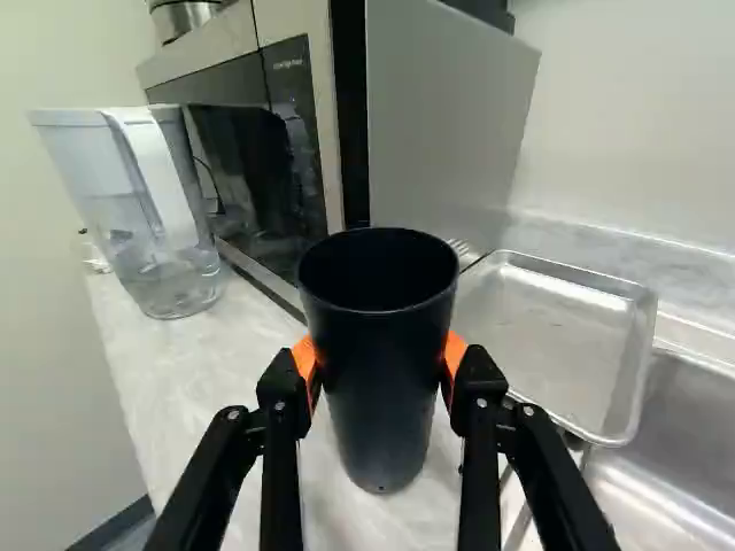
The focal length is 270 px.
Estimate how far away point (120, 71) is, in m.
0.51
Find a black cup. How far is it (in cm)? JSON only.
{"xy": [379, 390], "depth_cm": 12.3}
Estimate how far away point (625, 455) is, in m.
0.38
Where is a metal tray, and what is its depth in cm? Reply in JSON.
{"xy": [551, 332], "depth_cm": 35.8}
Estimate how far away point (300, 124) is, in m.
0.21
